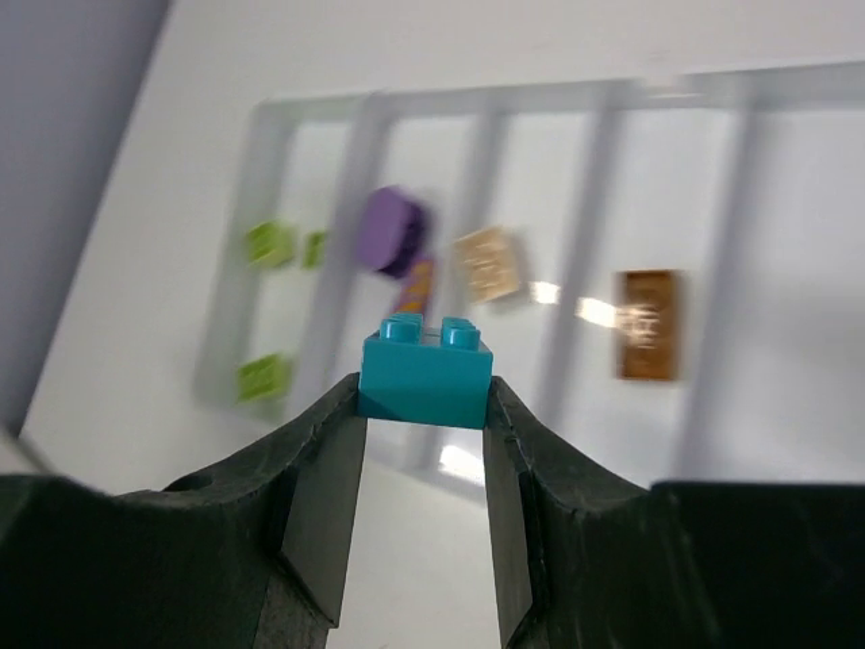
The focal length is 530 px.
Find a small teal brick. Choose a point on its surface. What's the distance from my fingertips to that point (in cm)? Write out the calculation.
Where the fingertips would meet: at (424, 387), depth ~ 14.9 cm
Small teal brick: at (426, 376), depth ~ 13.4 cm
Ahead = object depth - fingertip depth = 13.4 - 14.9 = -1.5 cm
Right of the fingertips ~ 0.1 cm
Down from the fingertips ~ -0.5 cm
Distance = sqrt(ahead**2 + right**2 + down**2) = sqrt((-1.5)**2 + 0.1**2 + (-0.5)**2) = 1.6 cm
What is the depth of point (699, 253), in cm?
30.2
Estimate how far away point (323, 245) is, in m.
0.409
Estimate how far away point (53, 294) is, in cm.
66.5
